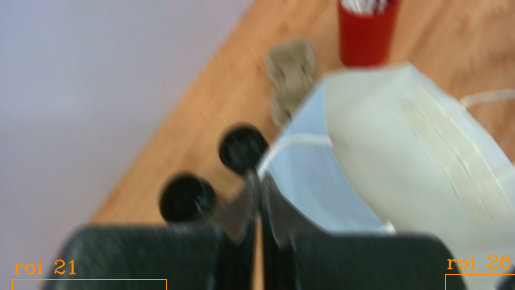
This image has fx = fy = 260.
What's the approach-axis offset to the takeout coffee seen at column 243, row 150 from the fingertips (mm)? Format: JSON {"answer_mm": 235}
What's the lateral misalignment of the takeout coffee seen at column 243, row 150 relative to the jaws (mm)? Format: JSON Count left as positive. {"left_mm": 35}
